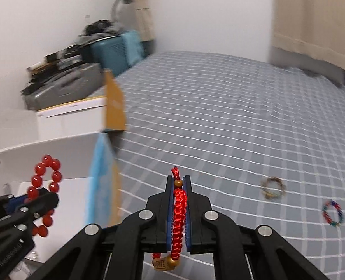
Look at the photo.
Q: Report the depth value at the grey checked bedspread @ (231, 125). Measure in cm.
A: About 51.2 cm.
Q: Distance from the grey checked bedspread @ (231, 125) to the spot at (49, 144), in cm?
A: Roughly 49.4 cm.
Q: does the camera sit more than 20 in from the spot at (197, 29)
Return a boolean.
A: True
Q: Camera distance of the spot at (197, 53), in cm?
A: Somewhere near 105.5 cm.
